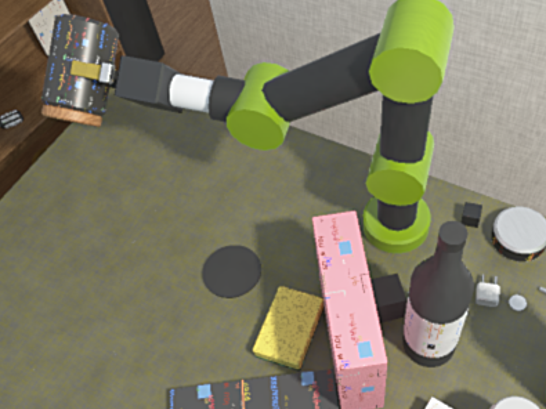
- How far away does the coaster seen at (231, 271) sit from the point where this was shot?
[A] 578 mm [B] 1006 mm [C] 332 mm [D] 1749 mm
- B
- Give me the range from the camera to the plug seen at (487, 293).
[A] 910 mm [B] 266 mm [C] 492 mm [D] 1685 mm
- A
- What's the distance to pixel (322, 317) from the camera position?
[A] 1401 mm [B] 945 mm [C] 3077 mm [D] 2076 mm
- B
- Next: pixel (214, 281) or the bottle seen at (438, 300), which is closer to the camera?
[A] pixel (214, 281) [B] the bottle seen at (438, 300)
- B
